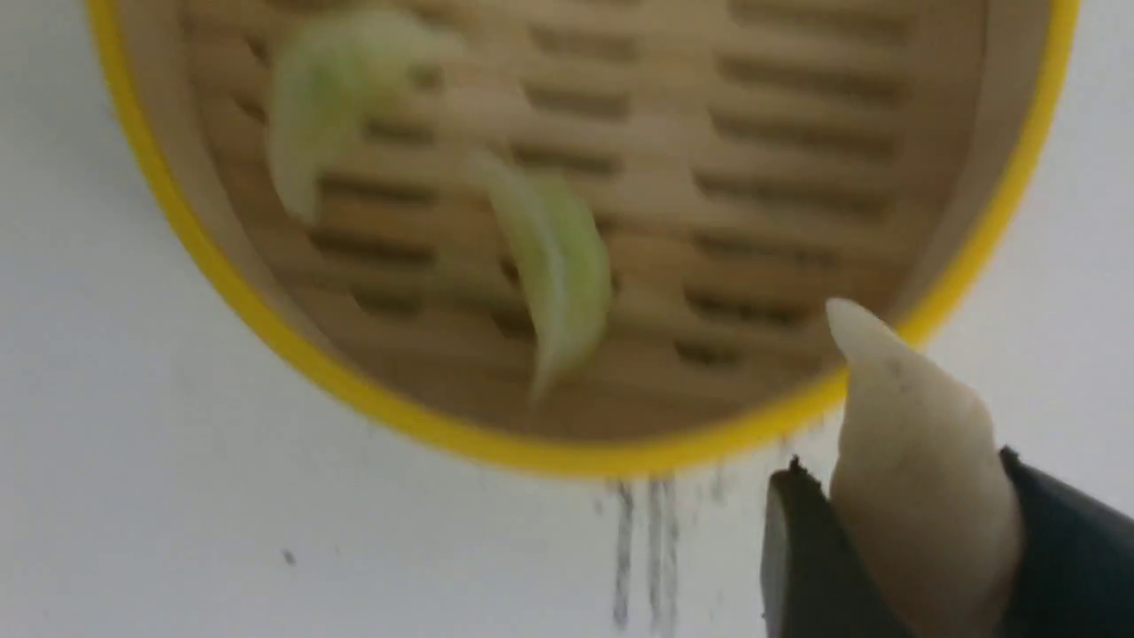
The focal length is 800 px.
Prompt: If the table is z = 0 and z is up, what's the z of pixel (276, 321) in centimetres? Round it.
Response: 6

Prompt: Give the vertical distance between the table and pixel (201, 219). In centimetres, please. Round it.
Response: 6

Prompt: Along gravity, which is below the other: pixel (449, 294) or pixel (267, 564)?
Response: pixel (267, 564)

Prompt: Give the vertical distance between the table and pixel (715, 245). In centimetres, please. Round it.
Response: 3

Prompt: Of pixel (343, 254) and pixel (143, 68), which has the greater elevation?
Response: pixel (143, 68)

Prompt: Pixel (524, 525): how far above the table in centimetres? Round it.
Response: 0

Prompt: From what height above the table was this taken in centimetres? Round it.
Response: 25

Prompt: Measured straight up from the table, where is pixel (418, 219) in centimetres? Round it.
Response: 3

